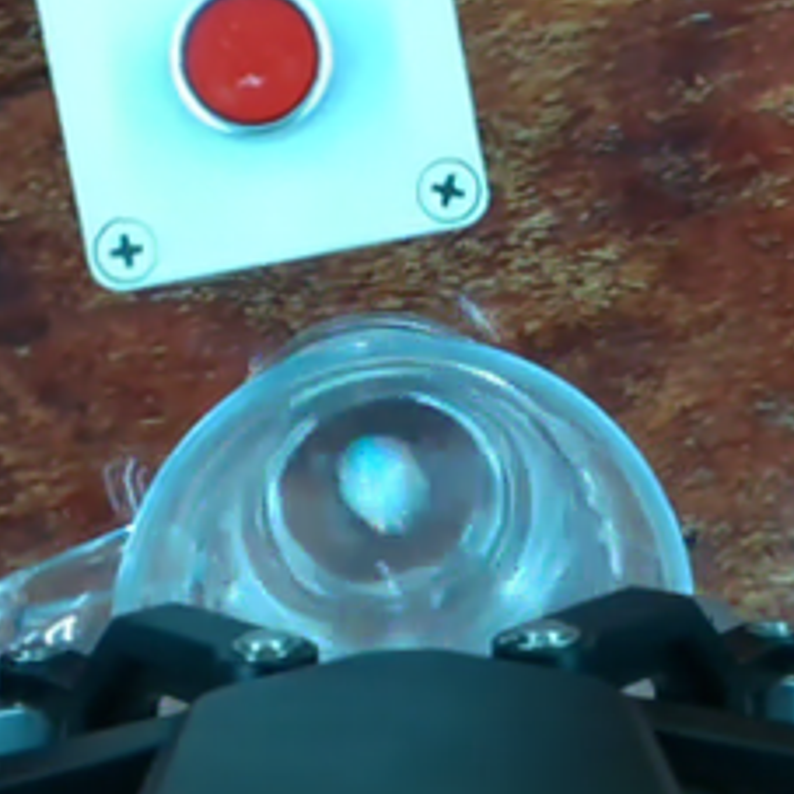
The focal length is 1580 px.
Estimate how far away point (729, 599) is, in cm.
38.0
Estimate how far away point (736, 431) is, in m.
0.38
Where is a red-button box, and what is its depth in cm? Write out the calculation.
Pixel: (260, 61)
Edges: (183, 55), (320, 55)
Size in pixels = 320 - 183 = 137 px
Actual size ≈ 2.4 cm
Distance = focal length · actual size / size in pixels = 1580 · 2.4 / 137 = 27.7 cm
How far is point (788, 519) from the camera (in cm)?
38.0
